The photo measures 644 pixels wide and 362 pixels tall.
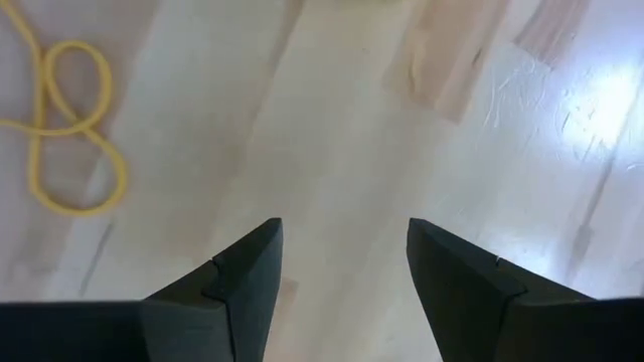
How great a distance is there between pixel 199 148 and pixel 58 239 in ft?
0.197

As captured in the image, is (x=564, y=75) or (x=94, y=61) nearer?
(x=94, y=61)

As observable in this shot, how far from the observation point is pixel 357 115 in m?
0.142

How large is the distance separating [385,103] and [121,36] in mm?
105

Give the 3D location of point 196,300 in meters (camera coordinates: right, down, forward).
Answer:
(-0.022, 0.021, 0.057)

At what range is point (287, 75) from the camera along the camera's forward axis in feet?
0.432

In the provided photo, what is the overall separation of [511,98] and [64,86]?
7.52 inches

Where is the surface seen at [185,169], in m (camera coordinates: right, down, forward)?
(-0.052, -0.004, 0.126)

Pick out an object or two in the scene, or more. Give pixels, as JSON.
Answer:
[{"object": "yellow rubber band", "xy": [64, 127]}]

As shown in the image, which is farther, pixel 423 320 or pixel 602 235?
pixel 602 235

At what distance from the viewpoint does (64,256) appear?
11.9 cm

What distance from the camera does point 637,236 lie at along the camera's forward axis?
0.199m

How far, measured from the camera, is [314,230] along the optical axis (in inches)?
5.64

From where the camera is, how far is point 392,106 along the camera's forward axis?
0.145m

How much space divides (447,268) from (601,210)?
6.73 inches

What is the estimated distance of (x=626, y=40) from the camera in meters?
0.177

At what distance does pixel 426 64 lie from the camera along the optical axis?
0.147 meters
